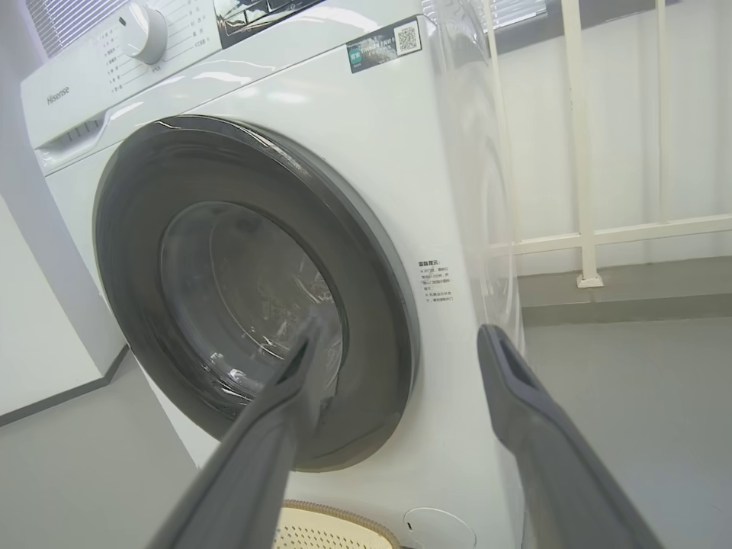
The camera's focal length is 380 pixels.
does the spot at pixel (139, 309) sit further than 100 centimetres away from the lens no
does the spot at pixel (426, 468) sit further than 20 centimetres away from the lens yes
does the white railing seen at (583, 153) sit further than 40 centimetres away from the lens yes
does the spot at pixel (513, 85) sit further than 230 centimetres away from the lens no
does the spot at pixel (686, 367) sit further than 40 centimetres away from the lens yes
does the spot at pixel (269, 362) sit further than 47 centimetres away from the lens yes
